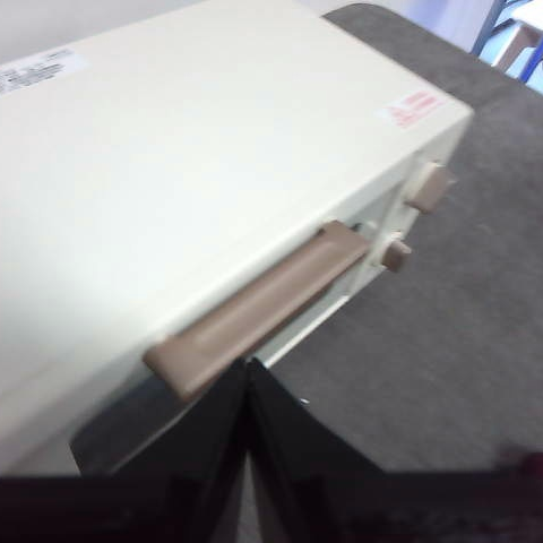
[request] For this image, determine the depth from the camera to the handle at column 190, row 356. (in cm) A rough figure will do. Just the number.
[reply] 23
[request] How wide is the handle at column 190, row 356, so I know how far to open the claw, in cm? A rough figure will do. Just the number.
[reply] 3
